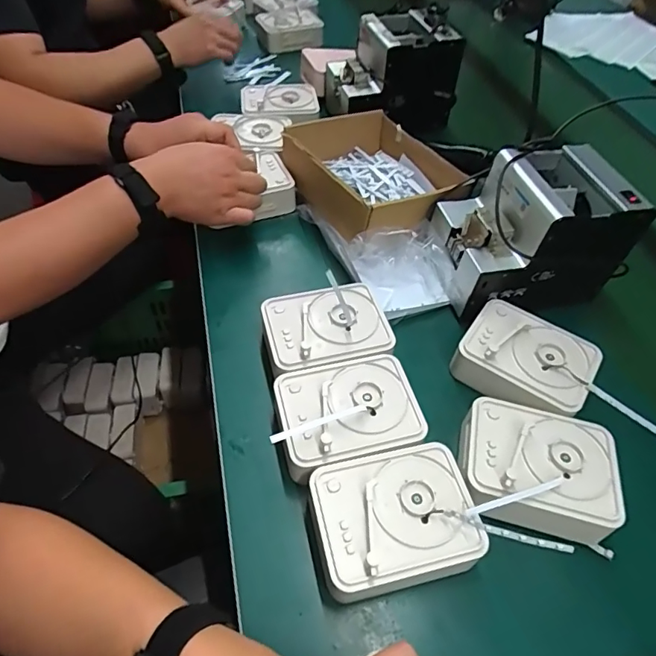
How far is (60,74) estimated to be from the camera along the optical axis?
0.771 meters

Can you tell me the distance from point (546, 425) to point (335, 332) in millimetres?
216

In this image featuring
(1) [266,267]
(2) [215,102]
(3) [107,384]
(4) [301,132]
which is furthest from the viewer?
(3) [107,384]

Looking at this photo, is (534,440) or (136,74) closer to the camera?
(534,440)

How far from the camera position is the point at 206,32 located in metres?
0.827

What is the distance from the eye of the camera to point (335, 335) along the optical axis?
19.41 inches

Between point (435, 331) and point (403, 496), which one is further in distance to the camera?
point (435, 331)

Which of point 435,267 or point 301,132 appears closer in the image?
point 435,267

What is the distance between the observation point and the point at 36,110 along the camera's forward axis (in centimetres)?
67.8

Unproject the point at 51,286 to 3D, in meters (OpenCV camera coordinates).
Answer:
(-0.287, -0.043, 0.497)

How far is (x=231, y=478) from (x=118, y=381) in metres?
0.742

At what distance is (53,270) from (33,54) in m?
0.459

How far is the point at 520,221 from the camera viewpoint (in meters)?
0.512

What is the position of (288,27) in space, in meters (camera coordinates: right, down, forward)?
(-0.084, -0.647, 1.035)

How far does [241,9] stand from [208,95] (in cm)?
33.6

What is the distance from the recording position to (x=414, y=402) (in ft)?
1.455

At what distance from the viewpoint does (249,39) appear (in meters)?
1.063

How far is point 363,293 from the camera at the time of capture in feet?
1.733

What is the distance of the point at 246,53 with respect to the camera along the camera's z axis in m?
1.077

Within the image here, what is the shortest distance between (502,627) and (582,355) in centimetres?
26.6

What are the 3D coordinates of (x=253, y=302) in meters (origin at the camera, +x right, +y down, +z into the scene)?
(-0.087, -0.030, 0.560)

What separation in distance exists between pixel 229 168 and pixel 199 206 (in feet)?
0.195

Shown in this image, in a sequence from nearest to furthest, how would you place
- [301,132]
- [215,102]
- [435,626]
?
[435,626], [301,132], [215,102]
